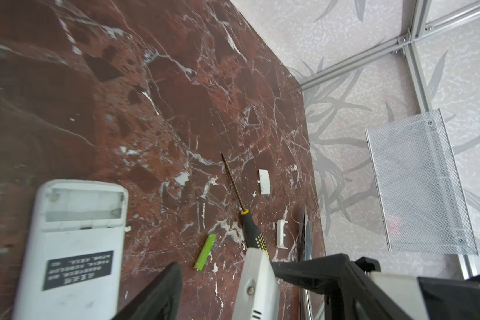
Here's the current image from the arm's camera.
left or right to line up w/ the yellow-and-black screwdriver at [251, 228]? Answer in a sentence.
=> To grasp the yellow-and-black screwdriver at [251, 228], the jaws have to slide left.
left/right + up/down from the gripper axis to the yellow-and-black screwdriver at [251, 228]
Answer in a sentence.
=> The gripper should go 0.6 in to the left and 5.5 in down.
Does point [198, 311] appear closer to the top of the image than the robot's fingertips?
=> No.
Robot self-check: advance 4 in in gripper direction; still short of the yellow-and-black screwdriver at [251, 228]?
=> Yes
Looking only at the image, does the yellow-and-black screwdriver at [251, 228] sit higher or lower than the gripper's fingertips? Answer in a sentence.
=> The yellow-and-black screwdriver at [251, 228] is higher in the image.
